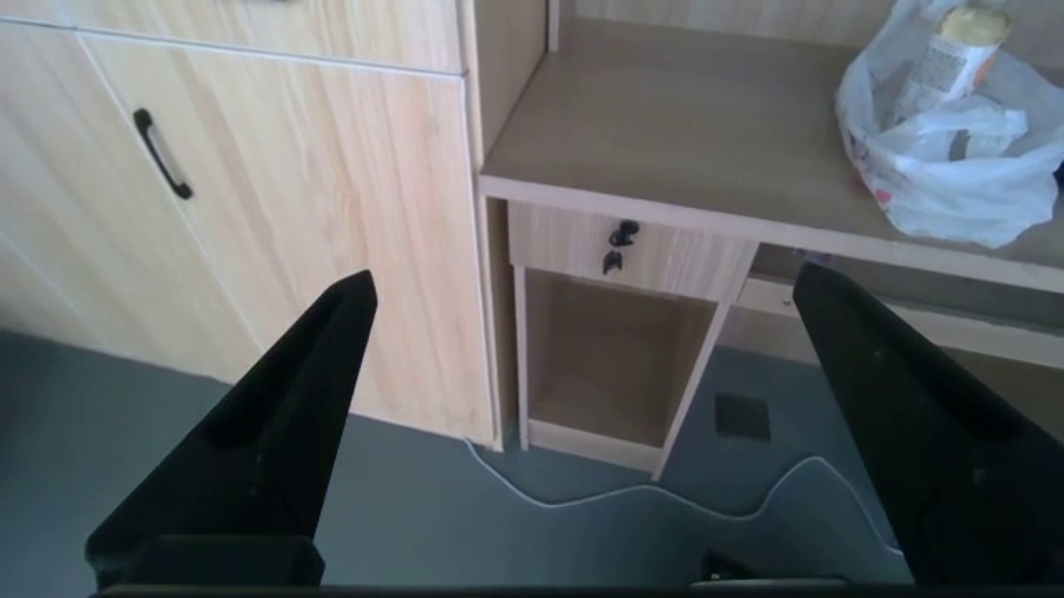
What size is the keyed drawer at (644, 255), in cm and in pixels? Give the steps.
Actual size ~ 26.4 cm
Endpoints: (511, 232), (738, 272)
Size in the image = sqrt((738 - 511)**2 + (272 - 232)**2) = 230 px
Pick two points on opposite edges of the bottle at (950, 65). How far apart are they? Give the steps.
Actual size ~ 6.4 cm
Endpoints: (924, 51), (980, 81)
Size in the image = sqrt((980 - 924)**2 + (81 - 51)**2) = 64 px
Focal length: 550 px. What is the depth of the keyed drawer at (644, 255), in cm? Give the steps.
Distance = focal length * actual size / size in the image = 550 * 26.4 / 230 = 63.1 cm
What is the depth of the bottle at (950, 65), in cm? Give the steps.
Distance = focal length * actual size / size in the image = 550 * 6.4 / 64 = 55.0 cm
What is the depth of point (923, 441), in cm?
8.5
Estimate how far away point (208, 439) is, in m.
0.081
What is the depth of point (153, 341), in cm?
103.6
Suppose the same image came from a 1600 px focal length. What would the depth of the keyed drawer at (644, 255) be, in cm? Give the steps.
Distance = focal length * actual size / size in the image = 1600 * 26.4 / 230 = 183.7 cm
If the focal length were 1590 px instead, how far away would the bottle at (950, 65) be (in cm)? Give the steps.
Distance = focal length * actual size / size in the image = 1590 * 6.4 / 64 = 159.0 cm
